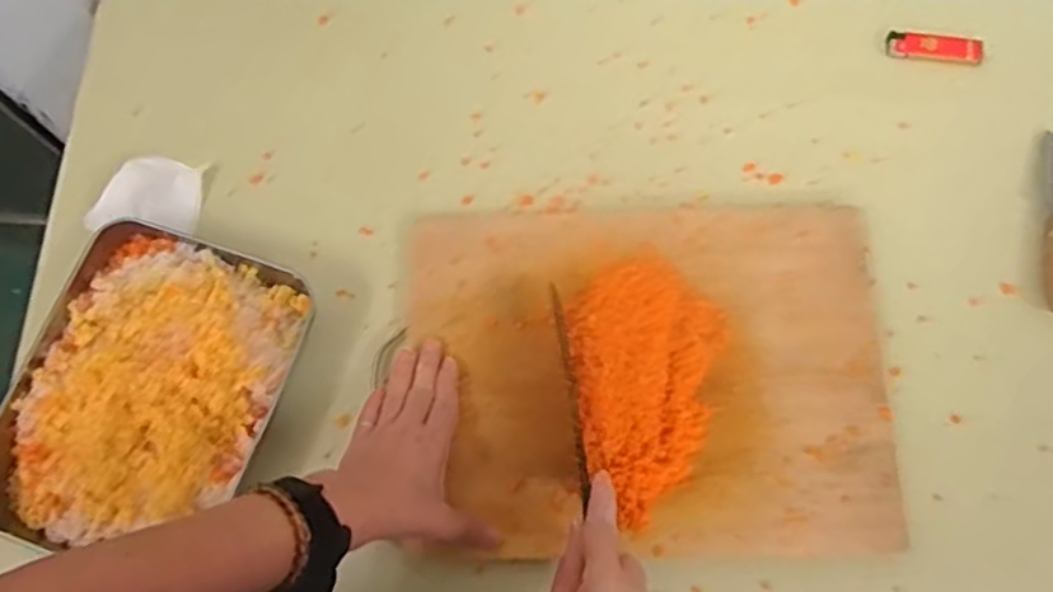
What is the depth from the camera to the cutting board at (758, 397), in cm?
61.8
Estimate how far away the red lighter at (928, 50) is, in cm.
71.7
